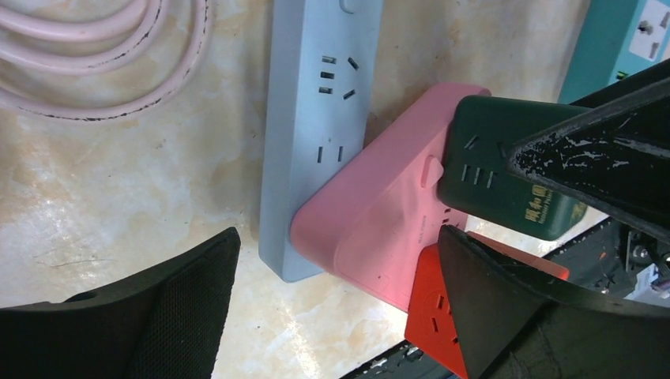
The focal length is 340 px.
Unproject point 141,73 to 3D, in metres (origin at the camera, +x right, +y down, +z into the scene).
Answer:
(-0.087, -0.051, 0.148)

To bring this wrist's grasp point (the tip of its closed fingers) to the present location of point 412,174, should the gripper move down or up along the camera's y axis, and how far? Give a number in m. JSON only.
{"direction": "up", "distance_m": 0.026}

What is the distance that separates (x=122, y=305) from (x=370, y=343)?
8.60 inches

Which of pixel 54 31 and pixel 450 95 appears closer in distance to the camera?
pixel 54 31

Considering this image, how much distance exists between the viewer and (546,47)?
236 millimetres

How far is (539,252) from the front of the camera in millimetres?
304

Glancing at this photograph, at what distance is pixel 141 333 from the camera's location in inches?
2.85

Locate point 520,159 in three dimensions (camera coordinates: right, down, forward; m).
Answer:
(0.071, -0.012, 0.134)

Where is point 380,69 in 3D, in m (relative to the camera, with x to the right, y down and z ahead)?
(0.022, -0.068, 0.192)

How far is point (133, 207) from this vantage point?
163 millimetres

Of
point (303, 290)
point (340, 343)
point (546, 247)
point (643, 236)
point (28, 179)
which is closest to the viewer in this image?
point (28, 179)

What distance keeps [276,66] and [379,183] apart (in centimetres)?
6.8

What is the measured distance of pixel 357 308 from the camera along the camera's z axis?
0.783ft

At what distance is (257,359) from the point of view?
0.718 ft

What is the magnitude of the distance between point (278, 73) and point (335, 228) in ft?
0.234

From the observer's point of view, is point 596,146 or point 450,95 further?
point 450,95

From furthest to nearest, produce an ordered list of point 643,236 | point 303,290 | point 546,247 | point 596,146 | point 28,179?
point 643,236 > point 546,247 > point 303,290 > point 28,179 > point 596,146

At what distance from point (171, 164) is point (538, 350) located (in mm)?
162

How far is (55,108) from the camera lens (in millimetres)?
132

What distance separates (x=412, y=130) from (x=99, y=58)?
0.137 m

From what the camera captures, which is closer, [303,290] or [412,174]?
[412,174]

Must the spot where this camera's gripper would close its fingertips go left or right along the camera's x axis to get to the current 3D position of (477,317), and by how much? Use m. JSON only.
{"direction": "right", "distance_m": 0.043}

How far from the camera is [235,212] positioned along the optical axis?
7.25 inches

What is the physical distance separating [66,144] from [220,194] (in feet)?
0.224

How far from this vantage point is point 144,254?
172 millimetres

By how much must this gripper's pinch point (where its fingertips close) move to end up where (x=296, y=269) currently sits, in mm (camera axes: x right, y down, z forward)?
(-22, 20, 20)

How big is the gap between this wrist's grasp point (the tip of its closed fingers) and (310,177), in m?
0.030
